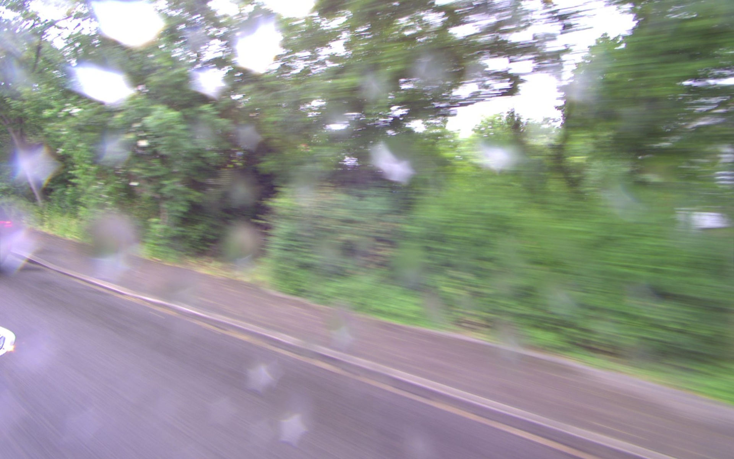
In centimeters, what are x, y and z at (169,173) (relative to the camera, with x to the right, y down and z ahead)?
(-569, -184, 1081)

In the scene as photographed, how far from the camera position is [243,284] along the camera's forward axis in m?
7.89

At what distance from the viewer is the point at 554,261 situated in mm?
5280

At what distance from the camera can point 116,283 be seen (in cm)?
723

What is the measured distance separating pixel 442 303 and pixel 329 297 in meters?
2.02

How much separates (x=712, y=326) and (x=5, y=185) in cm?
2466

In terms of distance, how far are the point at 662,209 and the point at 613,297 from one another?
122 cm

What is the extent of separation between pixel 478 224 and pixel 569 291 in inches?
60.8

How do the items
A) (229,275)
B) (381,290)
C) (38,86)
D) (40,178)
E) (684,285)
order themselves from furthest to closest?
(40,178)
(38,86)
(229,275)
(381,290)
(684,285)

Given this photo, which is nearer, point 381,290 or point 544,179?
point 381,290

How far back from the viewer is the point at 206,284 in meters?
7.71

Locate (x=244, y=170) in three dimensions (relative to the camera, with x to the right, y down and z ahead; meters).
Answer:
(-4.67, -2.49, 14.14)

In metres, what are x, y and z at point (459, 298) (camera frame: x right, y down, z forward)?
(1.45, 0.90, 6.03)

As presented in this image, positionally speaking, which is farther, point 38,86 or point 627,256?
point 38,86

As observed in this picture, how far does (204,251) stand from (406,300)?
8153 mm

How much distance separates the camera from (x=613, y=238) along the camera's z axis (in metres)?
4.99

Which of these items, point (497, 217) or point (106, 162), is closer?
point (497, 217)

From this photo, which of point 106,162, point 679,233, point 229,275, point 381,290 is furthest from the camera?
point 106,162

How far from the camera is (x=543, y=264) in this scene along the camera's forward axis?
5343 mm

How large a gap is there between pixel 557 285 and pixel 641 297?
958 mm

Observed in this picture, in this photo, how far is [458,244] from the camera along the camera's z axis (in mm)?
5751

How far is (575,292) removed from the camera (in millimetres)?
5288

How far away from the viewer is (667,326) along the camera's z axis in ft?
16.0
